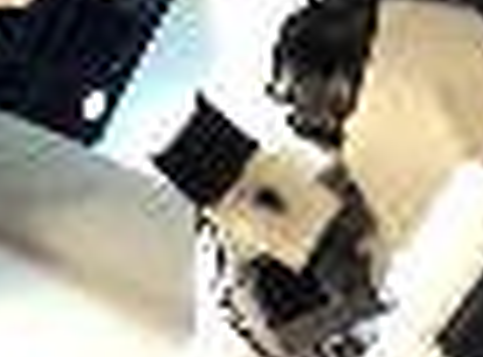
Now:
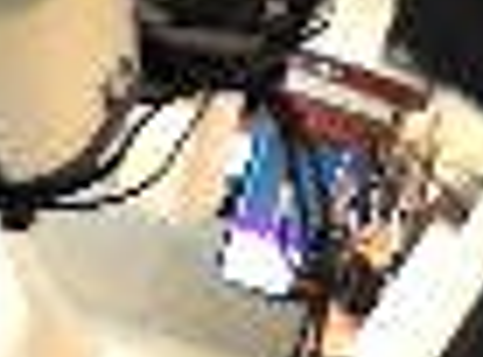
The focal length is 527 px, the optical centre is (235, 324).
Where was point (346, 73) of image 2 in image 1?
hidden
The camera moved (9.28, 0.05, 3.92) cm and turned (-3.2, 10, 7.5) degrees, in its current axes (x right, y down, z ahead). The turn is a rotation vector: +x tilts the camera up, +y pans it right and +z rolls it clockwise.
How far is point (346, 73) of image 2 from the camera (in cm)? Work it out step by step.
In image 1: hidden, so can't triangulate
Estimated depth ~ 396.6 cm
